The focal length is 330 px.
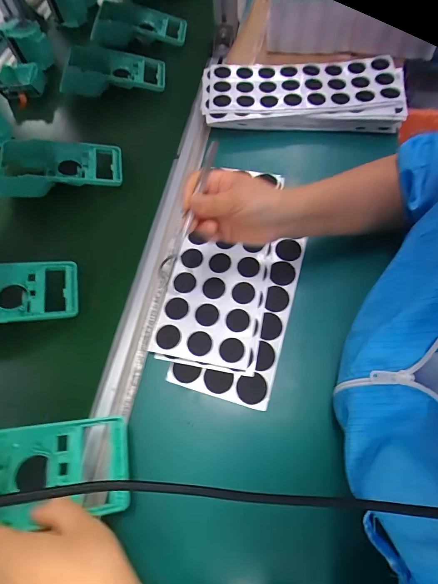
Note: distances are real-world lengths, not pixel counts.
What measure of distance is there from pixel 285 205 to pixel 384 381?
7.34 inches

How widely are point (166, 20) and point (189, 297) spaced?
2.076 ft

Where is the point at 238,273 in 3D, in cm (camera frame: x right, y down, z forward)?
(2.5, -2.4, 42.0)

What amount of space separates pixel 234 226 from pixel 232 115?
0.27 meters

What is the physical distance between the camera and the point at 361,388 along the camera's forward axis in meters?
0.28

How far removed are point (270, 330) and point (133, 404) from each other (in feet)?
0.58

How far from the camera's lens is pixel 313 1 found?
52.0 cm

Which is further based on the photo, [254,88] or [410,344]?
[254,88]

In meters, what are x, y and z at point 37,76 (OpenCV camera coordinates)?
(-0.343, -0.407, 0.621)

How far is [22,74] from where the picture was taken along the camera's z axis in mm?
628

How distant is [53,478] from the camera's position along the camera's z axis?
29.5 centimetres

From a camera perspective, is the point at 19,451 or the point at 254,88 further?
the point at 254,88

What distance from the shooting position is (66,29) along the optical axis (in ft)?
2.47

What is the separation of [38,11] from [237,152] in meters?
0.68

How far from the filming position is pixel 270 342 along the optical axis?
1.259 ft

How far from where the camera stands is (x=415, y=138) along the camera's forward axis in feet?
1.18

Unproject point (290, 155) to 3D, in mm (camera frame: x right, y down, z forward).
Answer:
(115, -218, 527)

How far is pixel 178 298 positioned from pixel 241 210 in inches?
5.52

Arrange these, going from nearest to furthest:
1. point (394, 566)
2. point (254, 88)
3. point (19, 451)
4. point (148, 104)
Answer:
point (394, 566) → point (19, 451) → point (254, 88) → point (148, 104)

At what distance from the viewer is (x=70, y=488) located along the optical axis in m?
0.18

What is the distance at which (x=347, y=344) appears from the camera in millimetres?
339

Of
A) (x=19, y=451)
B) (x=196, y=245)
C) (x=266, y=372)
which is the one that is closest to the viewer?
(x=19, y=451)

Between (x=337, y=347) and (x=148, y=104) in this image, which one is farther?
(x=148, y=104)
